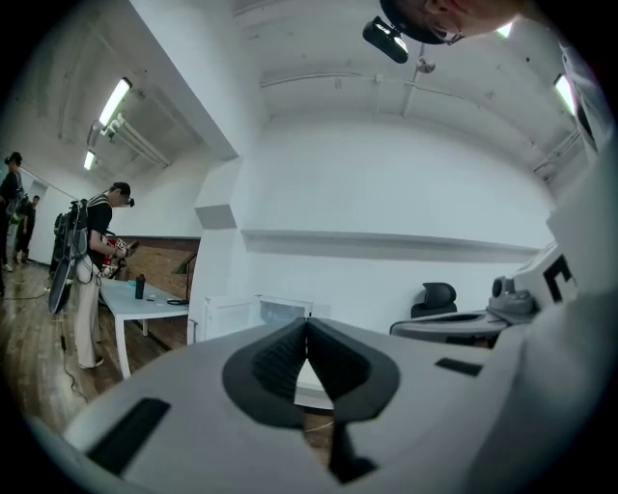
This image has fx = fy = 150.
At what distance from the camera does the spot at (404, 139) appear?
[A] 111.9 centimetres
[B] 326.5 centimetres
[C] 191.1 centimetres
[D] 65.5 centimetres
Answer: [A]
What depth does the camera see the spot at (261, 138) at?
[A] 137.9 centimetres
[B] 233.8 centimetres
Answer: [A]
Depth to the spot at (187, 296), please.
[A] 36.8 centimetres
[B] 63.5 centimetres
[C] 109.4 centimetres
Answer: [C]
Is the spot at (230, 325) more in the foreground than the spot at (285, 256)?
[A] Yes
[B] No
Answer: [A]
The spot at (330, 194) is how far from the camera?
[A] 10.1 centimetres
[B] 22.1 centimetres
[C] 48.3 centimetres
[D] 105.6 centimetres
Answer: [D]
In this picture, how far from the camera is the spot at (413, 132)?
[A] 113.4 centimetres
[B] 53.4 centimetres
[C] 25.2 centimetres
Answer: [A]
